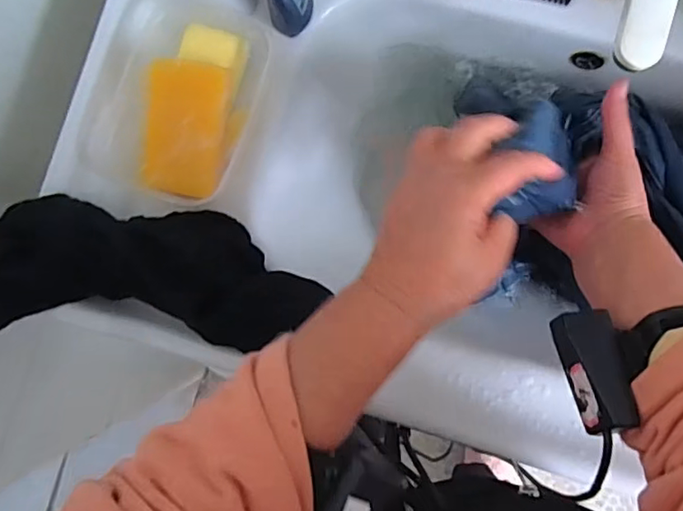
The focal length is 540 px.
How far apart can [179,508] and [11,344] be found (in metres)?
0.452

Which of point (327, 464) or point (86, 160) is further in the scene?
point (86, 160)

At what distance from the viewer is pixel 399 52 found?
1.707 feet

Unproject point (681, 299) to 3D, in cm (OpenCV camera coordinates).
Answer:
(21.1, 2.7, 32.5)

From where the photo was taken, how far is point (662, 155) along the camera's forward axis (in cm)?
43.8

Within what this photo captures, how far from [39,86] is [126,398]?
464 millimetres

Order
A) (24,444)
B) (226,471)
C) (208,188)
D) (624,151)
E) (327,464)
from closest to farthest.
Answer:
(226,471) < (327,464) < (624,151) < (208,188) < (24,444)

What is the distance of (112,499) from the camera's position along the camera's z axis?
0.269 metres

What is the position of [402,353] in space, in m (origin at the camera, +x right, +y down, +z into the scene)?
(0.035, 0.053, 0.307)

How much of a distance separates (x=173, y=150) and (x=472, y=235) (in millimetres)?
240

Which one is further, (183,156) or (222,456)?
(183,156)

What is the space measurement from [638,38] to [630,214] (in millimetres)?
120

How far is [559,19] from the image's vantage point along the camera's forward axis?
1.474 feet

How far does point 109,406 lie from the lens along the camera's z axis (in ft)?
2.637

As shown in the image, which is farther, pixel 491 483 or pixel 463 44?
pixel 463 44

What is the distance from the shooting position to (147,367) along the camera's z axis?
2.738 ft

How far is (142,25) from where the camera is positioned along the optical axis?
0.446m

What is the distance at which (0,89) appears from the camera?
19.50 inches

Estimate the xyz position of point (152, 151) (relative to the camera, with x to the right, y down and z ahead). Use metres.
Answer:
(-0.144, -0.082, 0.426)

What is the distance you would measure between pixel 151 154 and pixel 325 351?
228mm

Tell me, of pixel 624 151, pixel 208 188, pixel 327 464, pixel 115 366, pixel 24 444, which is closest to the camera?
pixel 327 464

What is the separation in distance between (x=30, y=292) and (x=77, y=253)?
0.050m

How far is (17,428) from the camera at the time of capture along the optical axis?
2.232ft
